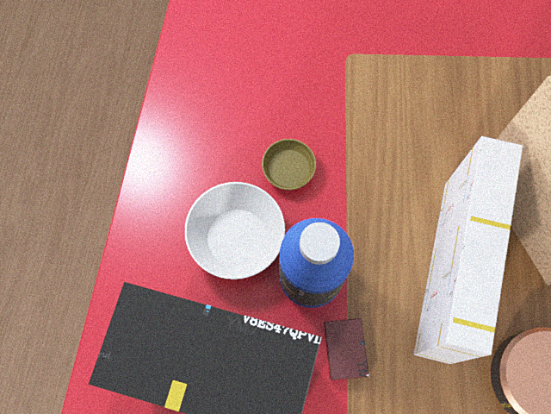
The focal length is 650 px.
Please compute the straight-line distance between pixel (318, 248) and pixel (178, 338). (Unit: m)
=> 0.130
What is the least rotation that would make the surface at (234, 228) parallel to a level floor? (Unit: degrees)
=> 0
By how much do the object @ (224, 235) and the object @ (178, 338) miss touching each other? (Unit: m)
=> 0.045
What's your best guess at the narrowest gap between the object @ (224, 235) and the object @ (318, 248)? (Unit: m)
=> 0.004
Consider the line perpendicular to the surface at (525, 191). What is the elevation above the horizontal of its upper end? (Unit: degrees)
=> 0
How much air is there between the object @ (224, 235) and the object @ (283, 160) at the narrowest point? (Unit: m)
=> 0.020
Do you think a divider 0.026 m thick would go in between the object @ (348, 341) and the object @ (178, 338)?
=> no
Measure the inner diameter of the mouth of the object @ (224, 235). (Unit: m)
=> 0.090
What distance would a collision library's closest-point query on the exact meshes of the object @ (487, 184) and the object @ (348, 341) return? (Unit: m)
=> 0.045
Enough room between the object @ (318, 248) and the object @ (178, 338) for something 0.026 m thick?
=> yes
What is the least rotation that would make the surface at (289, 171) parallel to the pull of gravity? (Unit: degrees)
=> 90
